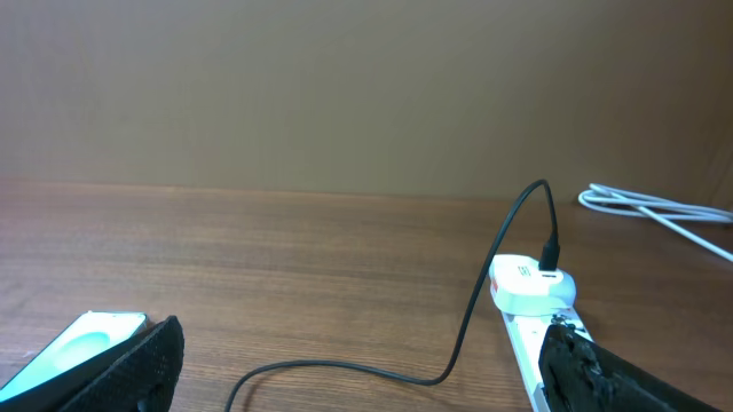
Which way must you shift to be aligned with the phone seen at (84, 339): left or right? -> Left
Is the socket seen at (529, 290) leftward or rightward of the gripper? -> Right
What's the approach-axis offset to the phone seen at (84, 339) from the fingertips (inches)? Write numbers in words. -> Seven inches
